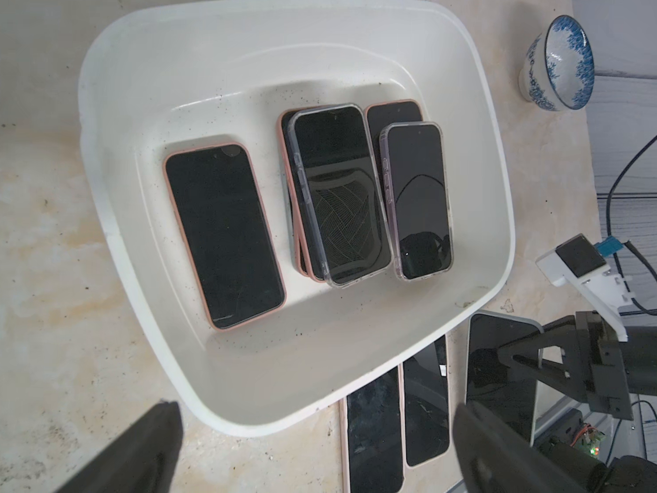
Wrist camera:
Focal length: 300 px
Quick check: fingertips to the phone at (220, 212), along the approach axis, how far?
0.177 m
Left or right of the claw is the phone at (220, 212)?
Left
